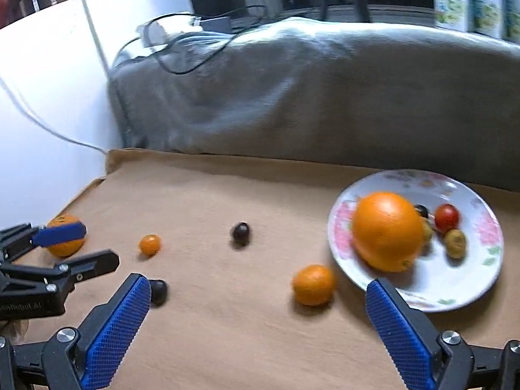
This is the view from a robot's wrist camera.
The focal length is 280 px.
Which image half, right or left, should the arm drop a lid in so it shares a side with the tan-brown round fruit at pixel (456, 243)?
right
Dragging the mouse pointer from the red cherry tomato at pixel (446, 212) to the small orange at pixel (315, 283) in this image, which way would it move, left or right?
left
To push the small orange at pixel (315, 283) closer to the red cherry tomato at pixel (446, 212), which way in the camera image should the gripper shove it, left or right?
right
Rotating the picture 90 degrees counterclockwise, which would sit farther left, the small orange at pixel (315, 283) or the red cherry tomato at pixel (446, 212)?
the red cherry tomato
